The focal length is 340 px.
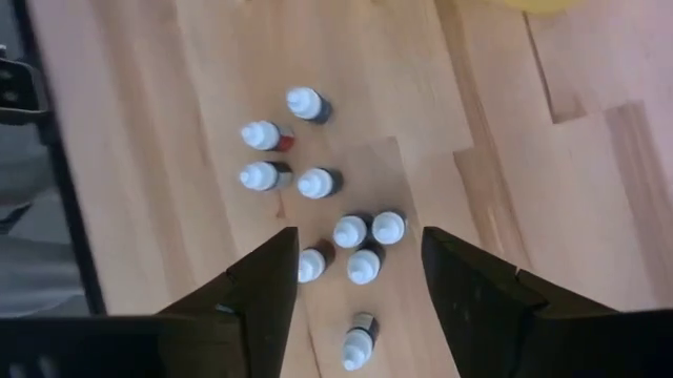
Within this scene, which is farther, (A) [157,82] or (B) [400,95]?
(A) [157,82]

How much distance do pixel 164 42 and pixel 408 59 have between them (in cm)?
18.7

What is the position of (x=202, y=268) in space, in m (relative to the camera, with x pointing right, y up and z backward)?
(-0.102, -0.063, -0.264)

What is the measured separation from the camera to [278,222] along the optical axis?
0.24 m

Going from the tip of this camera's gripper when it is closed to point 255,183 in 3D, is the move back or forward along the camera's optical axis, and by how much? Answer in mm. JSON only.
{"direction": "forward", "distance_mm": 93}

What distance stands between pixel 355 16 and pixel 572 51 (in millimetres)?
129

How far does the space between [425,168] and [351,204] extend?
5.3cm

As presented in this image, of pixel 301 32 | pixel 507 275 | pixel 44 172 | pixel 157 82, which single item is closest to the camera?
pixel 507 275

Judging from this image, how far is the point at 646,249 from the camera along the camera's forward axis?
185 millimetres

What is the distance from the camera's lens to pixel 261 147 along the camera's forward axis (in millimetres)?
206

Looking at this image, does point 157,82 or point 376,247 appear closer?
point 376,247

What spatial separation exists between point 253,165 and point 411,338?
0.495ft

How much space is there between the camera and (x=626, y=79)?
7.21 inches

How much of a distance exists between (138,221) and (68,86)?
0.13 meters

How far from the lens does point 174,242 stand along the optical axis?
270 millimetres

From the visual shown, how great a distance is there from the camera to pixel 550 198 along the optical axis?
0.645 feet

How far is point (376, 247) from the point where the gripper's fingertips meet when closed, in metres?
0.12

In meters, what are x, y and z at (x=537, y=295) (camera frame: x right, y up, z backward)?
(0.039, -0.021, -0.065)

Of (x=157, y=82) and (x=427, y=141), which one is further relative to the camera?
(x=157, y=82)

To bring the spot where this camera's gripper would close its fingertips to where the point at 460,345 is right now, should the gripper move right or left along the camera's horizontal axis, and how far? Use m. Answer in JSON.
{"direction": "right", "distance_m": 0.021}

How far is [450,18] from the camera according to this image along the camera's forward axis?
0.21m

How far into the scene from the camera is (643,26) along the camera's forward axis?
0.18 meters

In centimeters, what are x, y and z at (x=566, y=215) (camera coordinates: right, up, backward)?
(13.4, -1.7, -19.5)

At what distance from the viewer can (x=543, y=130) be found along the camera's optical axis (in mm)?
196

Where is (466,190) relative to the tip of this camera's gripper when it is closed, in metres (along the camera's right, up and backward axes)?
(0.071, 0.016, -0.100)

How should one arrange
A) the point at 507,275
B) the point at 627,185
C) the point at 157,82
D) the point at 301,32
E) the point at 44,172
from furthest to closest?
the point at 44,172 → the point at 157,82 → the point at 301,32 → the point at 627,185 → the point at 507,275

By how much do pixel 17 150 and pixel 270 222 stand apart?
10.13 inches
